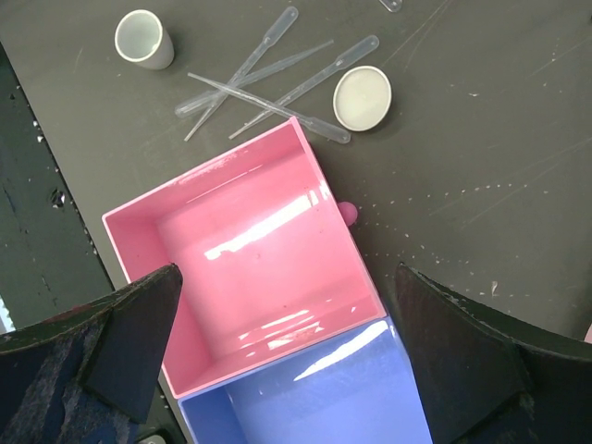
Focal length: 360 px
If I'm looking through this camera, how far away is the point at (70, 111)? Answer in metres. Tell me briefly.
The point at (70, 111) is at a depth of 0.365 m.
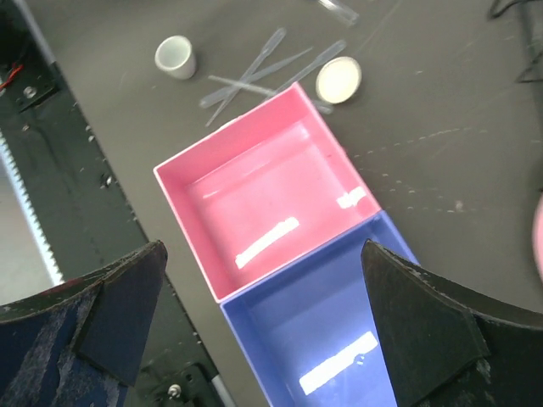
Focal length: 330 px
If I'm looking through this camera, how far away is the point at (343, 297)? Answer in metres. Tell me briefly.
The point at (343, 297) is at a depth of 0.346 m.
